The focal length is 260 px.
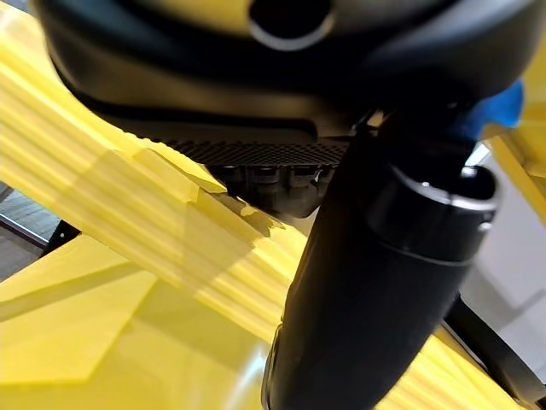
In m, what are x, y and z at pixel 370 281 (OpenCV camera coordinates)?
(0.023, 0.018, 0.070)

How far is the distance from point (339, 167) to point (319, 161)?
1.4 cm

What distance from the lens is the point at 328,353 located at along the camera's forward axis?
0.083m

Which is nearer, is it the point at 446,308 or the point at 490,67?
the point at 490,67

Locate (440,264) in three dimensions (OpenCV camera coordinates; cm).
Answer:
(3.9, 1.2, 6.5)

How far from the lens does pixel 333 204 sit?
76mm

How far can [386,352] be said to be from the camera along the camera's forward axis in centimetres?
7.8

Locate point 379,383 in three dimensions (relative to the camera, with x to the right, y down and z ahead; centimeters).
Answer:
(3.1, 5.6, 8.6)

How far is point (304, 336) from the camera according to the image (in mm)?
86

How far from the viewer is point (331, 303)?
7.7 centimetres

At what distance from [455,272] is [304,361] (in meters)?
0.056

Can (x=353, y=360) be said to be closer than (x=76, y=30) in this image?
No

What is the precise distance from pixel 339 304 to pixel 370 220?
0.027 meters

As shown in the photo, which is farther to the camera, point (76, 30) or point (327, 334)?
point (327, 334)

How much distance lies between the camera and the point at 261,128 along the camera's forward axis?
63 millimetres

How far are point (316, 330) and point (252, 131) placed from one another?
0.064 meters

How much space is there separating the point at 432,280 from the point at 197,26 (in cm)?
7.6

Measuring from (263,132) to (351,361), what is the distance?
7.4cm

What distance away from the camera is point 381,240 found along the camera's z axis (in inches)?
2.55

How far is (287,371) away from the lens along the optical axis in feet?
0.314

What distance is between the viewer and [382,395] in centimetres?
9.1
